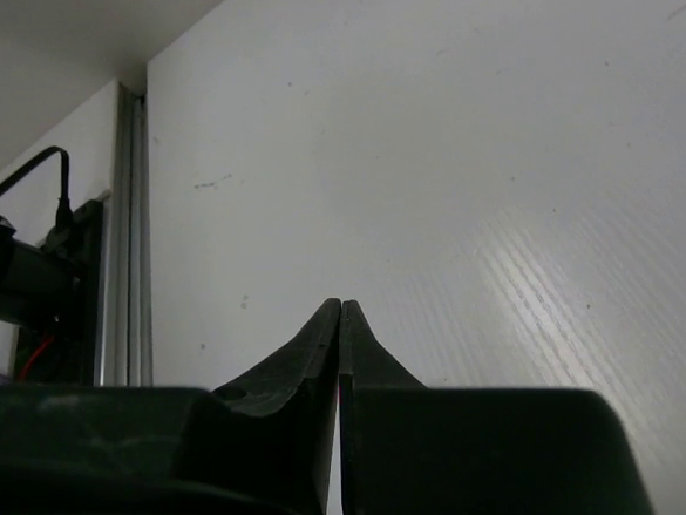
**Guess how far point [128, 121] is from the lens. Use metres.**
0.524 metres

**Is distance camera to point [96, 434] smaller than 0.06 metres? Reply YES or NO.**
YES

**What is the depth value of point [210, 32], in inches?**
19.5 inches

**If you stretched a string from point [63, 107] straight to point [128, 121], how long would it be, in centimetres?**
11.3 centimetres

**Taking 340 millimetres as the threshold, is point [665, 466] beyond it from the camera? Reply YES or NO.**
NO

